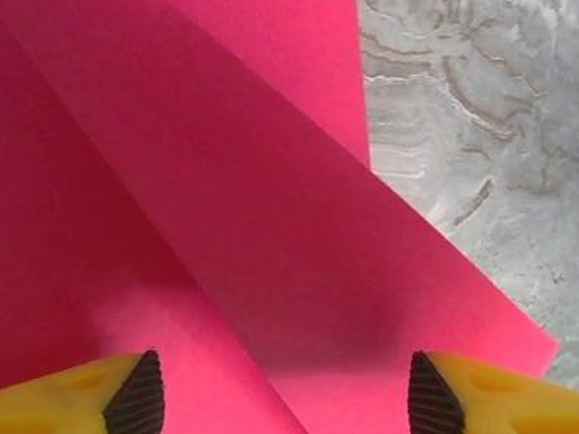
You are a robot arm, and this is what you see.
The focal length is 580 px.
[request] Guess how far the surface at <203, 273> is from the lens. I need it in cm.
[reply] About 9.2 cm.
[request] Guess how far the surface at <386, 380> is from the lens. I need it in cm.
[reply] About 11.0 cm.
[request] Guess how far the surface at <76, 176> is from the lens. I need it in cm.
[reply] About 8.6 cm.
